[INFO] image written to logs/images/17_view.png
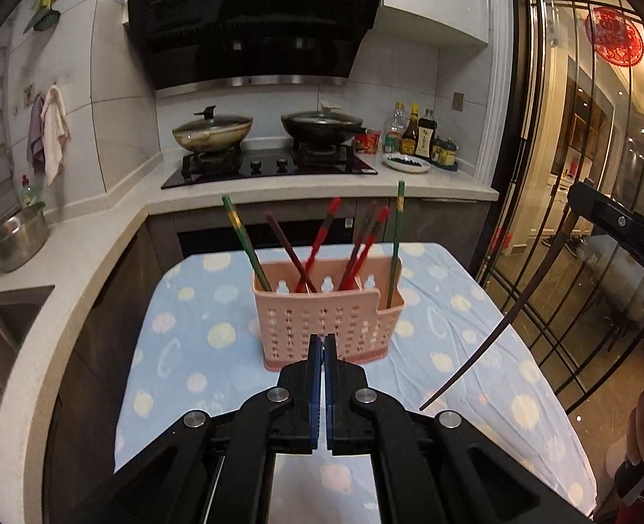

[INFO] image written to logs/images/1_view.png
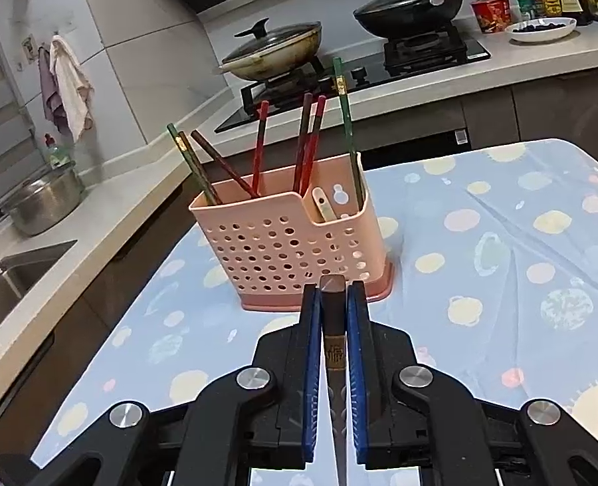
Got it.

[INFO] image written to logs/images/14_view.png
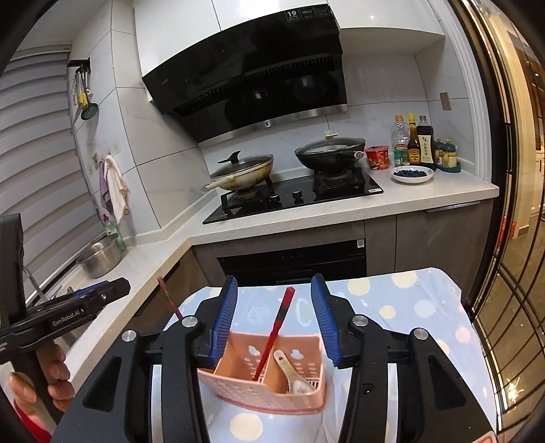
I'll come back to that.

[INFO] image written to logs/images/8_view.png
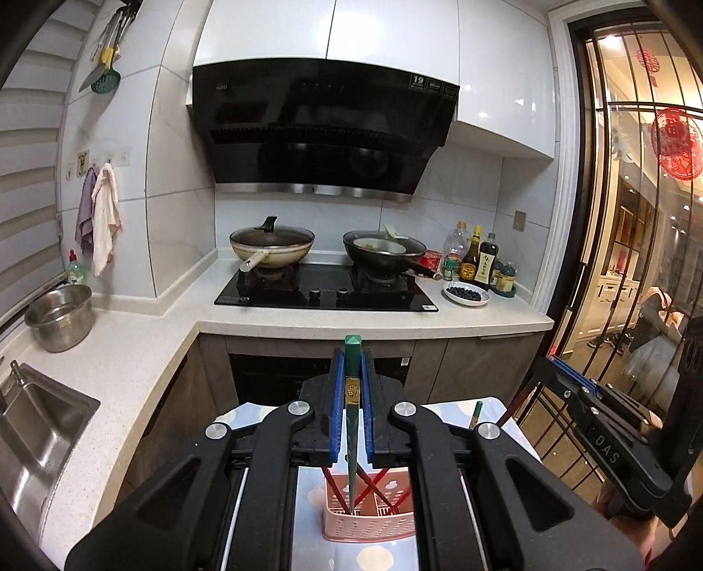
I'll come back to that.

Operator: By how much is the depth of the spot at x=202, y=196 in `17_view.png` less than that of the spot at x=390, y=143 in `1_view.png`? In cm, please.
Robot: 18.8 centimeters.
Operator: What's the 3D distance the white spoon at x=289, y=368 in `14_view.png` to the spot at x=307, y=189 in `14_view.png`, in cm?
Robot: About 79.3 centimeters.
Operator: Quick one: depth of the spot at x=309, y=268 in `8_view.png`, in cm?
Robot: About 119.6 centimeters.
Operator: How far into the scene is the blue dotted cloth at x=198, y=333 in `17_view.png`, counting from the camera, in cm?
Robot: About 39.6 centimeters.
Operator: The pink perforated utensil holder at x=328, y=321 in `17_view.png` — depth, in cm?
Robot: About 30.7 centimeters.
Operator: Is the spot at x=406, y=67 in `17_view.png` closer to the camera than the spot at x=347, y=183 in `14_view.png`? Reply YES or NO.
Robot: NO.
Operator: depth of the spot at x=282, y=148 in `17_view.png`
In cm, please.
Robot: About 120.1 centimeters.
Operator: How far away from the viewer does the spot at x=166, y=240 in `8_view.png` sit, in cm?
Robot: About 71.1 centimeters.
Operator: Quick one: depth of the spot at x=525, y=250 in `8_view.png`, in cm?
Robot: About 109.0 centimeters.
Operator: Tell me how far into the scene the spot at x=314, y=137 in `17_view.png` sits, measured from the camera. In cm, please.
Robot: About 93.9 centimeters.
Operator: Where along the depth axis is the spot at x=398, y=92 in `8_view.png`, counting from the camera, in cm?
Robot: About 70.3 centimeters.
